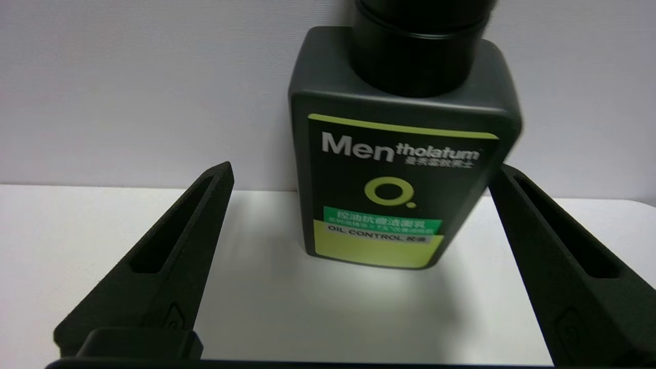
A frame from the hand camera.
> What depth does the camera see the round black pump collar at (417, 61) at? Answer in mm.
80 mm
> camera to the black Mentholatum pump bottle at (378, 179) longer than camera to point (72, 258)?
No
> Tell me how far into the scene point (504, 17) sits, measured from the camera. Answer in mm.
114 mm
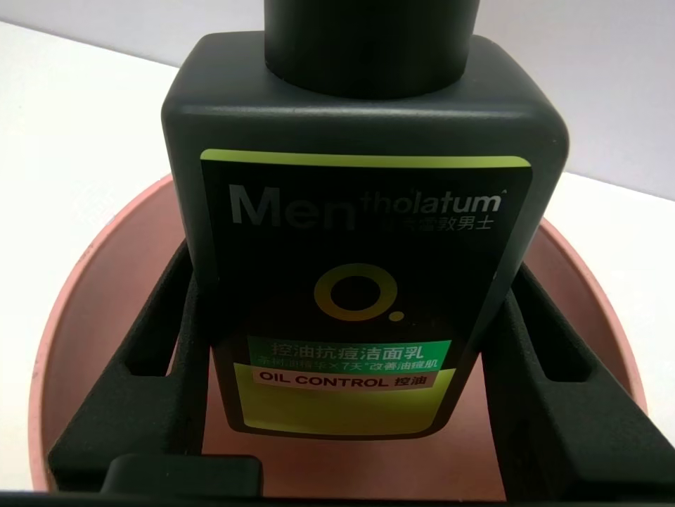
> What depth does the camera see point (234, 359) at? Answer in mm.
101 mm
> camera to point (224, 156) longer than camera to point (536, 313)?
No
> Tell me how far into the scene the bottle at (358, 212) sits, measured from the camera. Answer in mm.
74 mm
